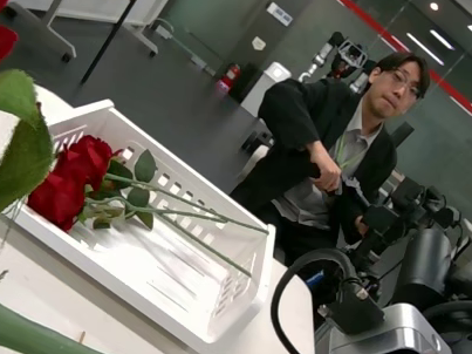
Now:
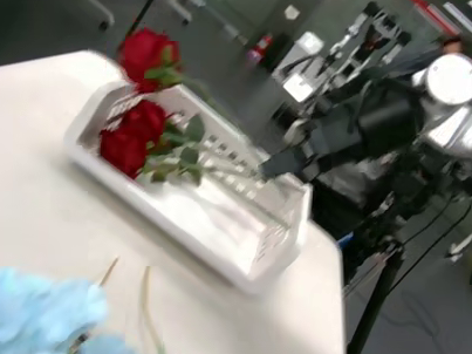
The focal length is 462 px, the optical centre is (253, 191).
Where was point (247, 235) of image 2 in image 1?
[206, 283]
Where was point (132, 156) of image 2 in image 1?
[68, 202]
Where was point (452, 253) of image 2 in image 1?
hidden
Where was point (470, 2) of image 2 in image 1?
[431, 32]
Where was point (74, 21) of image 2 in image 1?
[34, 54]
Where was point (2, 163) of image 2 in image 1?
out of view
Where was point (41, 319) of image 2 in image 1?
out of view
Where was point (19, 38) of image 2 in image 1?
out of view
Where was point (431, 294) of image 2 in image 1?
hidden
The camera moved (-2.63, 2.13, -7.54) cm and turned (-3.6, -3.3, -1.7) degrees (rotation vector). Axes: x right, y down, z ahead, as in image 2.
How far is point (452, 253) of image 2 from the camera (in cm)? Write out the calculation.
In image 1: hidden, so can't triangulate
Depth by eye ≈ 479.1 cm
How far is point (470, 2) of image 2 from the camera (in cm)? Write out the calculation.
In image 1: (431, 32)
Lens distortion: small
With the camera's turn undone = (431, 32) rotated by (3.6, 3.3, 1.7) degrees = (472, 0)
Shift in x = 472 − 470 = 2 px, too small to triangulate
Depth by eye ≈ 477.6 cm
